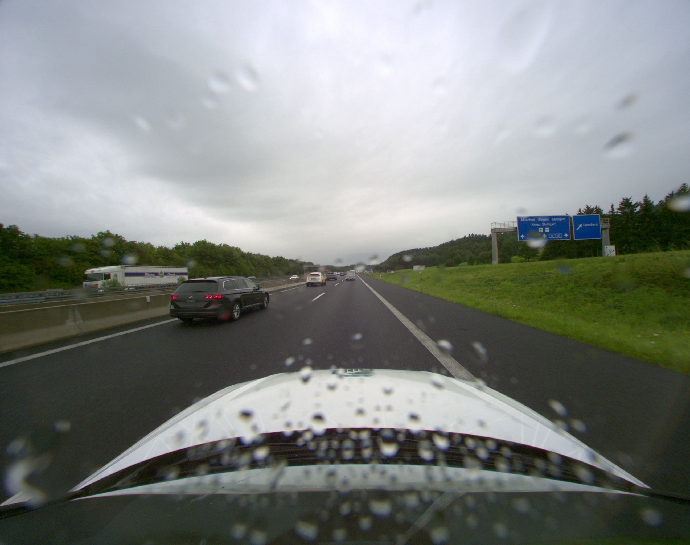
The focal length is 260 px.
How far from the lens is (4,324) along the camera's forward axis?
5.39 m

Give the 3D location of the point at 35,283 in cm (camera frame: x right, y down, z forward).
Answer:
(-5128, 197, 4212)

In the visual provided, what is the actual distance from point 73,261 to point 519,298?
73.4 metres

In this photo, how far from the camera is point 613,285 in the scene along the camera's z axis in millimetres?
9626

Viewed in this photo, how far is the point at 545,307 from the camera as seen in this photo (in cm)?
1009

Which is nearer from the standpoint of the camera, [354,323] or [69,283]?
[354,323]

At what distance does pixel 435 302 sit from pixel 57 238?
261ft

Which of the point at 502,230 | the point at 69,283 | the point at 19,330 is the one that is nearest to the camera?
the point at 19,330

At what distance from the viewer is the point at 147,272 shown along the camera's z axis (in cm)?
3923

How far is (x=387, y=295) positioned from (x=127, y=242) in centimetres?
7092

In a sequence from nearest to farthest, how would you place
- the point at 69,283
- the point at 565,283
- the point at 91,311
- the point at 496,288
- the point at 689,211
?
the point at 91,311
the point at 565,283
the point at 496,288
the point at 69,283
the point at 689,211

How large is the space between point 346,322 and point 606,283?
10244mm

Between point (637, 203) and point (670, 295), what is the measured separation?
84.4m

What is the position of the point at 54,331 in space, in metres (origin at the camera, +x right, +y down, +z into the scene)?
(-7.13, 1.44, 6.24)

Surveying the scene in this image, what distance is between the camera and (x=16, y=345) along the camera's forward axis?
5.42 meters

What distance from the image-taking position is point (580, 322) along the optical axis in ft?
22.7

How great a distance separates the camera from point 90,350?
5.25m

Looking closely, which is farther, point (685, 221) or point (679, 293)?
point (685, 221)

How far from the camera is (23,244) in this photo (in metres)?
41.6

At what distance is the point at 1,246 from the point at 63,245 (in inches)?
297

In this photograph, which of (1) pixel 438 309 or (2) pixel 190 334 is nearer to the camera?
(2) pixel 190 334

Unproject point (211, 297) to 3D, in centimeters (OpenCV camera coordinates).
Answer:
(-381, 73, 711)

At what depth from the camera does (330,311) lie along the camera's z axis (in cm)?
1014
